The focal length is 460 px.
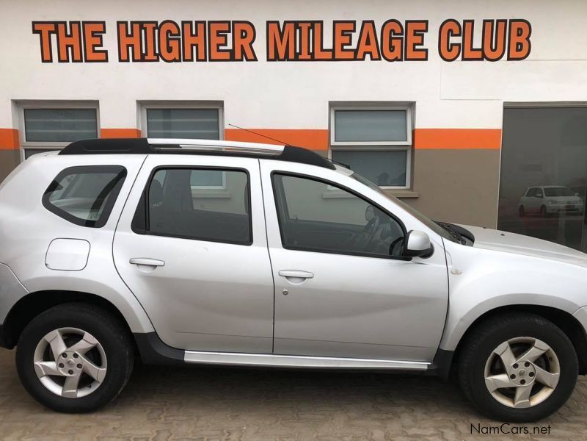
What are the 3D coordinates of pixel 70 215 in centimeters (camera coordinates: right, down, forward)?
(-154, -3, 316)

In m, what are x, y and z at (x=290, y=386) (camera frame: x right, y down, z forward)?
(-0.03, 1.31, 3.62)

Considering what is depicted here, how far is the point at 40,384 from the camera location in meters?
3.15

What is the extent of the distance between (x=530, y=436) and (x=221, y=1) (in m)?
6.26

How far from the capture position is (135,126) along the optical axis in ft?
22.1

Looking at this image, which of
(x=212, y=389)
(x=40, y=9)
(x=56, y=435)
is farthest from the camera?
(x=40, y=9)

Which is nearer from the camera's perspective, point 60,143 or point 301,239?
point 301,239

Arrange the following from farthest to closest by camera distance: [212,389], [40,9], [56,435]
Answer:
[40,9]
[212,389]
[56,435]

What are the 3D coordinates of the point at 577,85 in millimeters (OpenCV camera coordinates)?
(4113, -1948, 6645)

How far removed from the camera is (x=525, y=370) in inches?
119

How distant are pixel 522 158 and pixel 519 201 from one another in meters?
0.65

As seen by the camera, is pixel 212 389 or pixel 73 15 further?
pixel 73 15

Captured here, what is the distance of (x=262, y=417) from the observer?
3.21 m

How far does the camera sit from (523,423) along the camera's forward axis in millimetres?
3125

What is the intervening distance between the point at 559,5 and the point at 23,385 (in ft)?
25.6

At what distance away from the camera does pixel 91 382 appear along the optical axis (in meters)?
3.19

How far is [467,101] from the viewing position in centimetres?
668

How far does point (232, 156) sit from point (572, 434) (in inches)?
116

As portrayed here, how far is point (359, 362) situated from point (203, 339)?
1068mm

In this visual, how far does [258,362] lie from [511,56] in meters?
5.85

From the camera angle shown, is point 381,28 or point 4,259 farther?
point 381,28

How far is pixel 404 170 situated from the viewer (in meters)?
7.10

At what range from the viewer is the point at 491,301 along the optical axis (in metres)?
2.97
